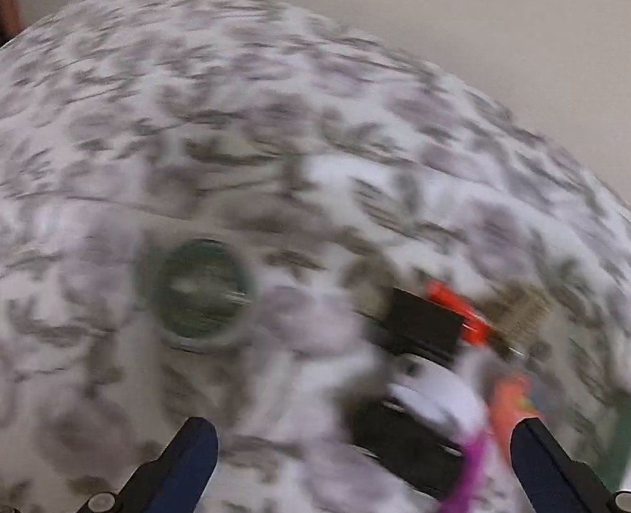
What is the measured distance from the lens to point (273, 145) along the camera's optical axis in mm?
308

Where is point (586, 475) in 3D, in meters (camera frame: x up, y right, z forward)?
(-0.051, 0.064, 0.065)

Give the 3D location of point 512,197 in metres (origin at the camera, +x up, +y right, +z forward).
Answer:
(0.057, 0.171, 0.310)

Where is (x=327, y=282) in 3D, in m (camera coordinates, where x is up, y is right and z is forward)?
(-0.017, 0.008, 0.255)

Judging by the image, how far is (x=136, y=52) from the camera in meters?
0.366

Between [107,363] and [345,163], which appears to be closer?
[107,363]

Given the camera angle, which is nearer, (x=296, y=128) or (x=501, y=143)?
(x=296, y=128)

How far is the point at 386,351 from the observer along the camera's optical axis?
23.7cm

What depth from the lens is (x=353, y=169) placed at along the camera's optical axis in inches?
11.95

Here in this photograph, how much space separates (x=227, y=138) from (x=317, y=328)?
17.6 centimetres

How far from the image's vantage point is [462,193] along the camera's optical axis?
304mm

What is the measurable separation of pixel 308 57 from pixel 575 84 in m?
0.285

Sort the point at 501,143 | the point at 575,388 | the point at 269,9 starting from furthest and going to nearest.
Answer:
1. the point at 269,9
2. the point at 501,143
3. the point at 575,388

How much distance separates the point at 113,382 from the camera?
21.0 cm

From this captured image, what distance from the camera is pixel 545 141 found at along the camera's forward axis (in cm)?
36.3

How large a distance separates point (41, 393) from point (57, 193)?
0.159 metres

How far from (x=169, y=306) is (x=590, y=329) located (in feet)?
1.037

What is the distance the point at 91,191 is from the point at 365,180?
8.64 inches

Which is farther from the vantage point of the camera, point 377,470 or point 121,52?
point 121,52

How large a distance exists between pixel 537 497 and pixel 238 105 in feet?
1.140

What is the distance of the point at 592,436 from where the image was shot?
0.219m

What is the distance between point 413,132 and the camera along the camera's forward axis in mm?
335

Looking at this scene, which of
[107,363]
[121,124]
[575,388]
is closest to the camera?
[107,363]
